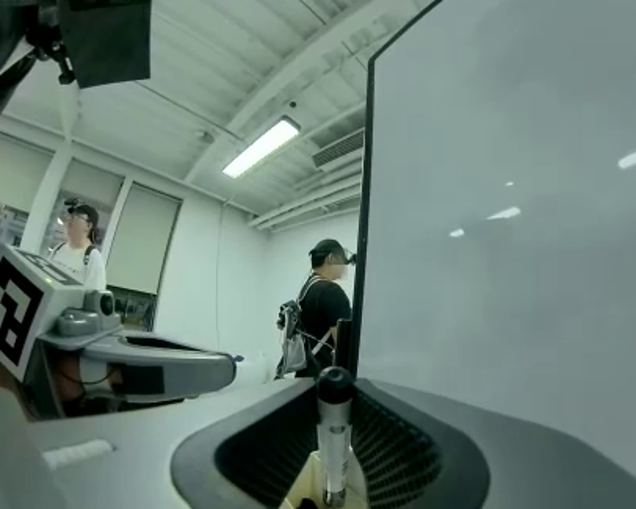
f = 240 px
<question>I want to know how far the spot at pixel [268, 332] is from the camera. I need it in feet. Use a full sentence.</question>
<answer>The range from the camera to the spot at pixel [268, 332] is 12.0 ft.</answer>
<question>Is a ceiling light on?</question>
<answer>Yes, it's lit</answer>
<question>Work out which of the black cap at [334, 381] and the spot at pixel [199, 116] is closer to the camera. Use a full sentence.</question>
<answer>Looking at the black cap at [334, 381] and the spot at pixel [199, 116], what sits nearer the lens is the black cap at [334, 381].</answer>
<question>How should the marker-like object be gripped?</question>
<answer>Gently, around its barrel</answer>
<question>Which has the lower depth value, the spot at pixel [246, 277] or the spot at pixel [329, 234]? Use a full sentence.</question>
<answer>Looking at the spot at pixel [246, 277] and the spot at pixel [329, 234], what sits nearer the lens is the spot at pixel [329, 234].</answer>
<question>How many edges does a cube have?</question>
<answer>12 edges</answer>
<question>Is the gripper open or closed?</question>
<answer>The gripper looks closed around a marker-like object.</answer>
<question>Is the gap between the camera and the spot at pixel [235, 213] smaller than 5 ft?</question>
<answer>No.</answer>
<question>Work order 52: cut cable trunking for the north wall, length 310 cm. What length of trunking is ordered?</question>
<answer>The trunking length ordered is 310 cm.</answer>
